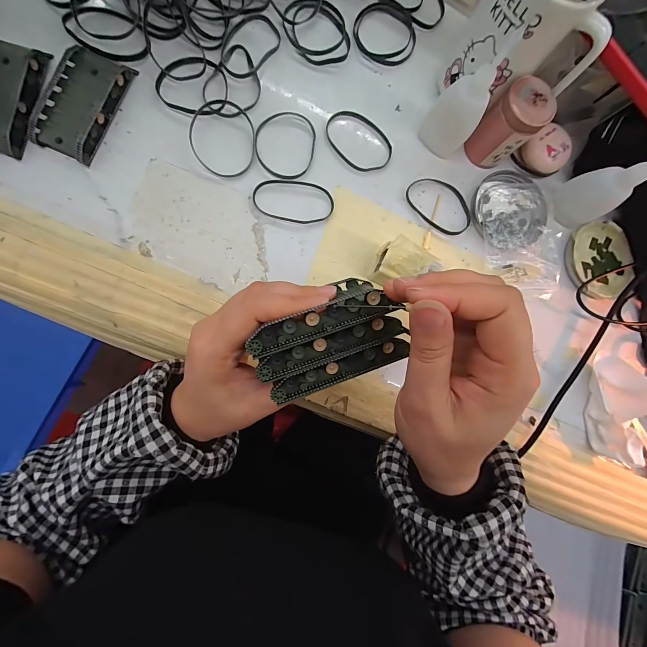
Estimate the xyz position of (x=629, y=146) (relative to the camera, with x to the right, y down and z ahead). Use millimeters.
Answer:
(318, -183, 326)

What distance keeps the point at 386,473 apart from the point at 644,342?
0.327 meters

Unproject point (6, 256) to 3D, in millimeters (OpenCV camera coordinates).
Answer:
(-250, -53, 247)

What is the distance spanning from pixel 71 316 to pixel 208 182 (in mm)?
161

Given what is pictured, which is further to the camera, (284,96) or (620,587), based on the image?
(620,587)

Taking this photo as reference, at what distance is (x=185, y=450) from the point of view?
20.5cm

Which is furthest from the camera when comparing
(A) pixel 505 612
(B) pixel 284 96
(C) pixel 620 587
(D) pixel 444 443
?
(C) pixel 620 587

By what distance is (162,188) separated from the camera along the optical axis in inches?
10.86

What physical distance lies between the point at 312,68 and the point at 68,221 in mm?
262

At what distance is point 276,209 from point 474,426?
237 millimetres

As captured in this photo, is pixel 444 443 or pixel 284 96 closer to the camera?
pixel 444 443

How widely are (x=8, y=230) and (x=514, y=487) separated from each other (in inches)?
16.26

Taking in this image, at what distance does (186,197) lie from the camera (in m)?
0.278

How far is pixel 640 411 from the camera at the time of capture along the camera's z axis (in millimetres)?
288

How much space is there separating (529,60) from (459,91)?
0.063 metres

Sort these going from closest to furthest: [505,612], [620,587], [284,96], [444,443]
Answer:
1. [444,443]
2. [505,612]
3. [284,96]
4. [620,587]

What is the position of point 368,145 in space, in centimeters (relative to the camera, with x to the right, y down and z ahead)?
(4.3, -17.2, 30.4)

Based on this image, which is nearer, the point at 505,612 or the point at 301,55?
the point at 505,612

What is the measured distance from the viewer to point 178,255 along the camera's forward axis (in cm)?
27.4

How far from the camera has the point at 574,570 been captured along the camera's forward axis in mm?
475

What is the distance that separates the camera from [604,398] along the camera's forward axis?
310 millimetres

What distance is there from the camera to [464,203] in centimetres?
31.6

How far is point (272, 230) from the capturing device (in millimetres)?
287
